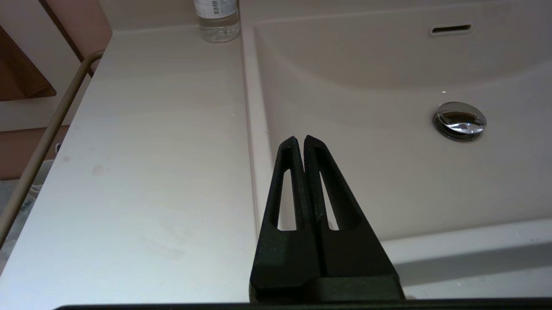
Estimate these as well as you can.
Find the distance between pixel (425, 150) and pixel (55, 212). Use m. ~0.461 m
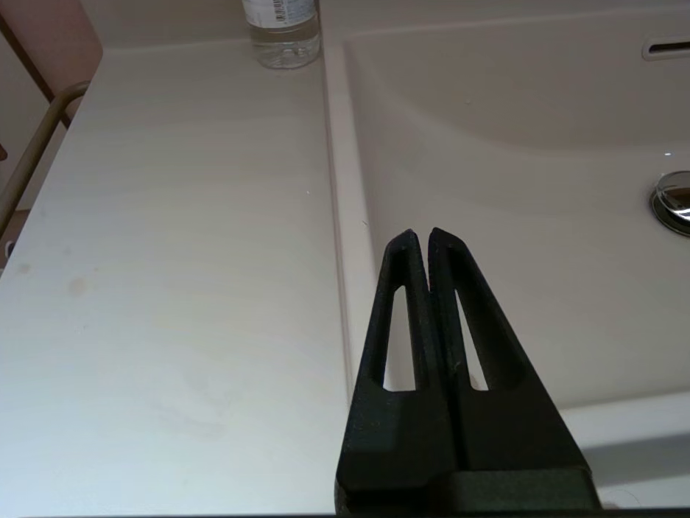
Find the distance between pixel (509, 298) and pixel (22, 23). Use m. ~0.545 m
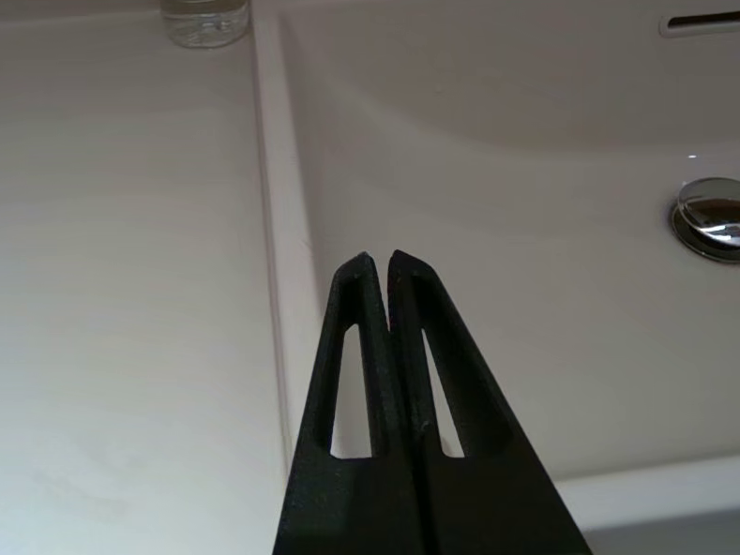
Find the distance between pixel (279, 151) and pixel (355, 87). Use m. ~0.151 m
